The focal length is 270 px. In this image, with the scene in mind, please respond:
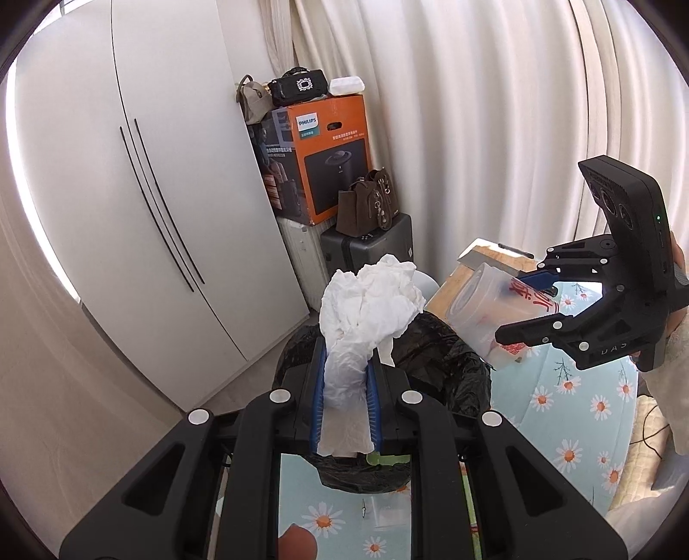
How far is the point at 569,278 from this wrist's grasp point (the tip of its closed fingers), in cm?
20.0

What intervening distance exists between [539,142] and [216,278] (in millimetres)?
1450

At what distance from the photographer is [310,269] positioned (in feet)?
4.575

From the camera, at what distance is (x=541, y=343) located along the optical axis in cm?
13.9

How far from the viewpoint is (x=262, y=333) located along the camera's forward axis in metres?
1.445

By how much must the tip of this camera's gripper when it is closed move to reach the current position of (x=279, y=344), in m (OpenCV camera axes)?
(-0.392, 0.359, 1.421)

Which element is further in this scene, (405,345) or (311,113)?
(311,113)

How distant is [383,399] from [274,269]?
1344 millimetres

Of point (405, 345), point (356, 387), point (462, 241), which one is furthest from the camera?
point (462, 241)

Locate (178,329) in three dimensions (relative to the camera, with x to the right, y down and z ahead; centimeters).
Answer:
(-76.9, 23.1, 104.9)

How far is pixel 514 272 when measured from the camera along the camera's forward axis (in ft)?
1.946

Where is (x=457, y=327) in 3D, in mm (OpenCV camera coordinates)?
(83, 34, 178)

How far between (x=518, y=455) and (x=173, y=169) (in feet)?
3.826

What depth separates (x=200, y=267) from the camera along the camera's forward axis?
106.1 cm

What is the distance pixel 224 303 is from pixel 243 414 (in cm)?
126.7

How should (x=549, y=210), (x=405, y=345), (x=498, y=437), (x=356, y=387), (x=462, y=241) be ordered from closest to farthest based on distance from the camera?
1. (x=498, y=437)
2. (x=356, y=387)
3. (x=405, y=345)
4. (x=549, y=210)
5. (x=462, y=241)

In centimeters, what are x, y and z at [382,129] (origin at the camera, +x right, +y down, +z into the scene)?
(18.1, -70.9, 109.5)

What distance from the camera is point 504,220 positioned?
921 mm

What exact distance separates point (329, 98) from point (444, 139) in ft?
1.647

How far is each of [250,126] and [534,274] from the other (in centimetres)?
124.5

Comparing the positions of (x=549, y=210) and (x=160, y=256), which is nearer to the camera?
(x=549, y=210)

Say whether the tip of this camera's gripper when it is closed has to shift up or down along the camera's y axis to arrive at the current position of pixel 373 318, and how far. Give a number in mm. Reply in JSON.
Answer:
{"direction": "up", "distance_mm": 19}

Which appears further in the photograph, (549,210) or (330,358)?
(549,210)

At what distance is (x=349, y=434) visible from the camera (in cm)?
10.2

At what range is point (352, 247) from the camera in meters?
1.100

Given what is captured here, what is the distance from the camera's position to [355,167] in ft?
3.826

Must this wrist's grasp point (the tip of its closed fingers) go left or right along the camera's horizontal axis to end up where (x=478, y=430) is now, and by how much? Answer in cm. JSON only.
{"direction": "right", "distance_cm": 4.0}
